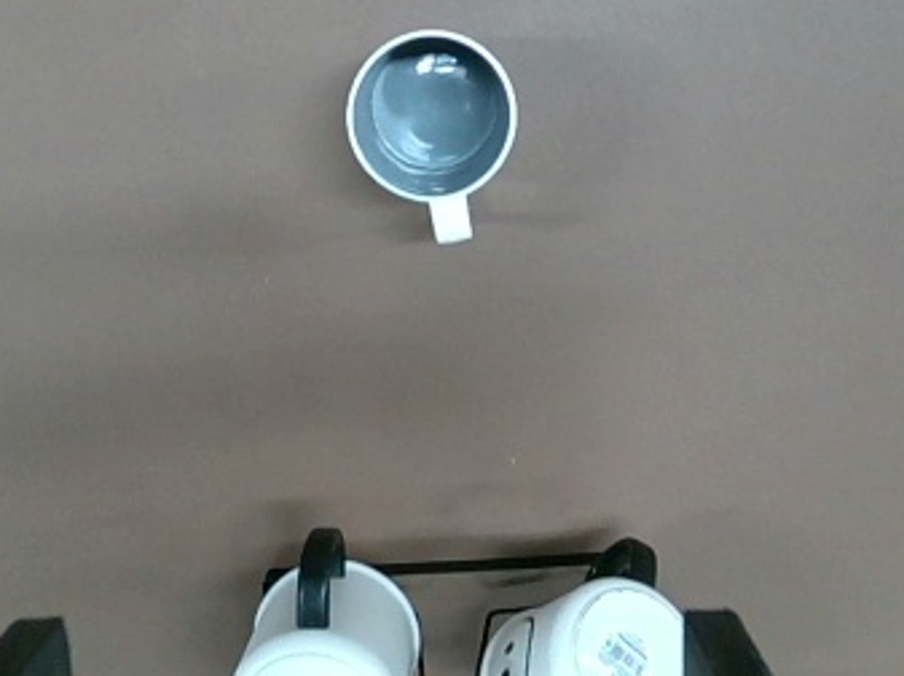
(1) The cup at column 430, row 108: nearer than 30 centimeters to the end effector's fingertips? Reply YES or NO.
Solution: NO.
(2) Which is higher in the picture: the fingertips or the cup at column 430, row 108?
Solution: The cup at column 430, row 108.
